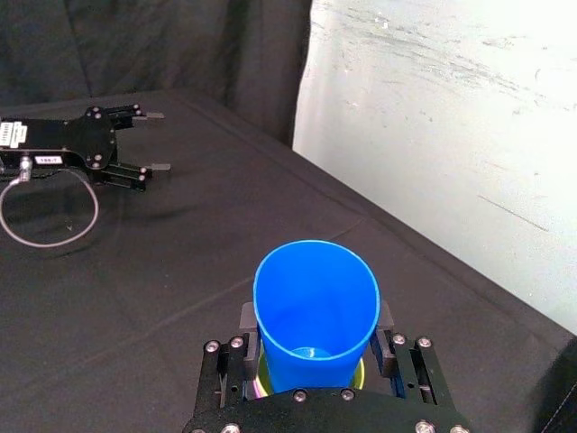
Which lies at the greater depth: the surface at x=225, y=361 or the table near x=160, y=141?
The table near x=160, y=141 is farther.
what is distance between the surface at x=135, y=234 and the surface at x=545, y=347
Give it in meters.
That's roughly 0.444 m.
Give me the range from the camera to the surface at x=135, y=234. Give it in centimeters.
It's about 41.0 cm away.
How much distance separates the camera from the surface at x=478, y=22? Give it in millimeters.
563 mm or so.
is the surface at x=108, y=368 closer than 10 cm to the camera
no
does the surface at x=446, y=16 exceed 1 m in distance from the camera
no
